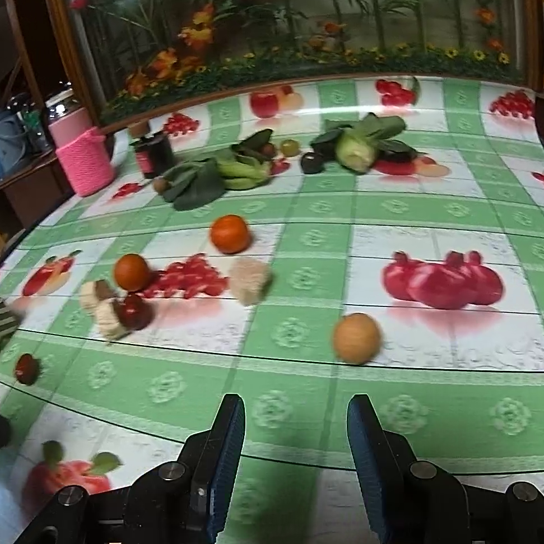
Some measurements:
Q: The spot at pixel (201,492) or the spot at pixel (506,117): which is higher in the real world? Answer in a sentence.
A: Of the spot at pixel (201,492) and the spot at pixel (506,117), the spot at pixel (201,492) is higher.
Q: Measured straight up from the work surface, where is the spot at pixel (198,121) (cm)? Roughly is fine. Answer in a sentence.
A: Measured up from the work surface, the spot at pixel (198,121) is at 4 cm.
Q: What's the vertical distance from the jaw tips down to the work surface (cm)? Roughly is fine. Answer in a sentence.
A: To bring its tips level with the work surface, the hand must descend 4 cm.
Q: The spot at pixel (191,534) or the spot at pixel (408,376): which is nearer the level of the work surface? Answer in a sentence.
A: Of the spot at pixel (191,534) and the spot at pixel (408,376), the spot at pixel (408,376) is lower.
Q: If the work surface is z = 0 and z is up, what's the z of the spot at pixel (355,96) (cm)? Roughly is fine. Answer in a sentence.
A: Measured up from the work surface, the spot at pixel (355,96) is at 5 cm.
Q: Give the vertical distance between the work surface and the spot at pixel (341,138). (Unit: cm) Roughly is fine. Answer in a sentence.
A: The spot at pixel (341,138) is 3 cm above the work surface.
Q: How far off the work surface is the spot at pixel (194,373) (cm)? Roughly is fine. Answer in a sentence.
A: Relative to the work surface, the height of the spot at pixel (194,373) is 0 cm.
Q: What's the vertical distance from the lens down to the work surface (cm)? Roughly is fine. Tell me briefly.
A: The lens's height over the work surface is 16 cm.
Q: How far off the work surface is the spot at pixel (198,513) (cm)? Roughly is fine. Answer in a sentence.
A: Relative to the work surface, the height of the spot at pixel (198,513) is 8 cm.
